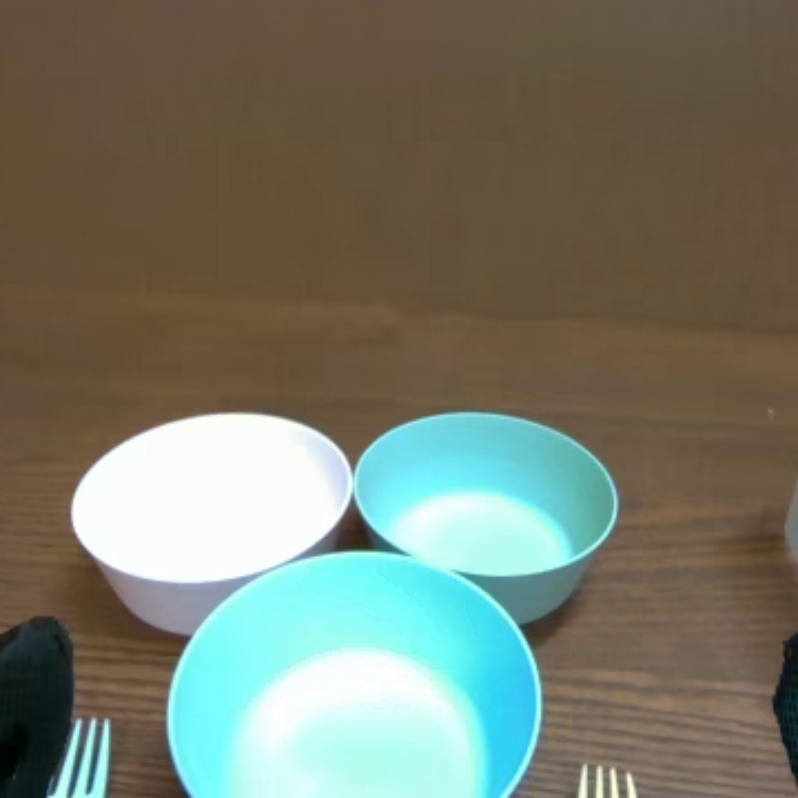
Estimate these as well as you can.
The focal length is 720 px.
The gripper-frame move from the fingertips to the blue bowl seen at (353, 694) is 0.030 metres to the left, 0.151 metres down and 0.128 metres forward.
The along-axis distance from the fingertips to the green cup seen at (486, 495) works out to 0.254 metres.
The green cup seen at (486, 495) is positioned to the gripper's right.
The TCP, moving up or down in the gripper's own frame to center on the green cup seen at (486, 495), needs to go 0.143 metres down.
